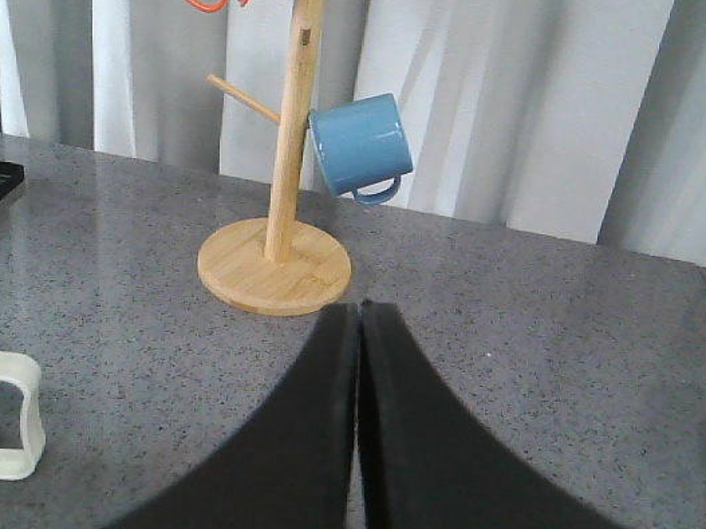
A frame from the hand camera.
A gripper closing on the blue mug at (359, 139) needs an opening of about 6.8 cm.
In this image, the depth of the wooden mug tree at (273, 264) is roughly 55.7 cm.
The estimated distance from the wooden mug tree at (273, 264) to the blue mug at (359, 139) is 14.1 cm.
